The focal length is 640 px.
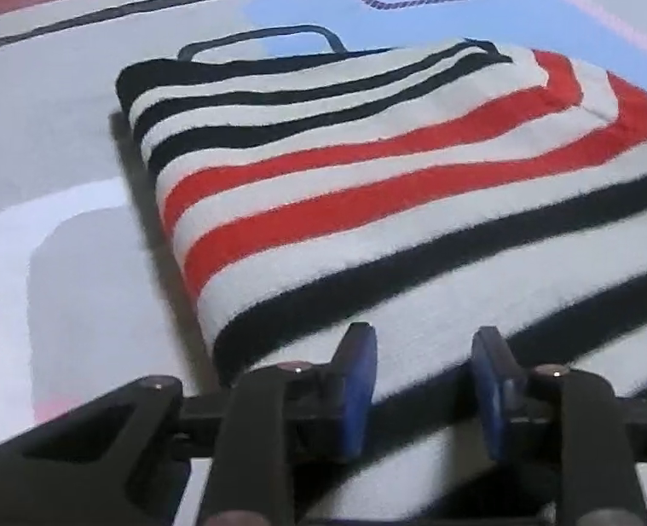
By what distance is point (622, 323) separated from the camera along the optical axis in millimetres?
156

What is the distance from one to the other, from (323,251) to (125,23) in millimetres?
319

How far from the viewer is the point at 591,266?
0.565ft

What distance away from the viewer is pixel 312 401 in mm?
105

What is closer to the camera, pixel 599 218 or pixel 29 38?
pixel 599 218

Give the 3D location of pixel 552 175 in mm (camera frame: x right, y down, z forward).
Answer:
(78, -30, 206)

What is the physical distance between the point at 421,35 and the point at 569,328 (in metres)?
0.28

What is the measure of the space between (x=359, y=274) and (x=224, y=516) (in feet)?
0.34

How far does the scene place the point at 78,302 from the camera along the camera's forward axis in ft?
0.71

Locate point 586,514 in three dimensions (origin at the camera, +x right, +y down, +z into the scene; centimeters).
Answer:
(2.7, 2.8, 6.1)

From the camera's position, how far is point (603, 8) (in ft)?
1.39

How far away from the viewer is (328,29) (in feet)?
1.26

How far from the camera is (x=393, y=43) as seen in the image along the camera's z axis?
371mm

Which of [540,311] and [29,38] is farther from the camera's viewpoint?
[29,38]

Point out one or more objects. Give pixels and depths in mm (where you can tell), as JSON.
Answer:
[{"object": "white knit sweater", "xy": [407, 163]}, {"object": "patterned bed cover", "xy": [15, 129], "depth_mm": 306}]

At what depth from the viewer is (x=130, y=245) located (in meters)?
0.24

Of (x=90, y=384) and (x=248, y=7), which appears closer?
(x=90, y=384)

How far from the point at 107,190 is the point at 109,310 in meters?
0.07
